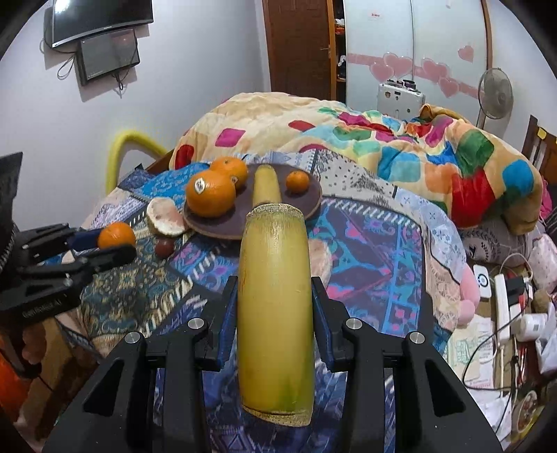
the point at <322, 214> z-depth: 10.9 in
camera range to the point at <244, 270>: 4.2 in
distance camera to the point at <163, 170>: 29.1 in
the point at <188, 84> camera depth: 52.3 in
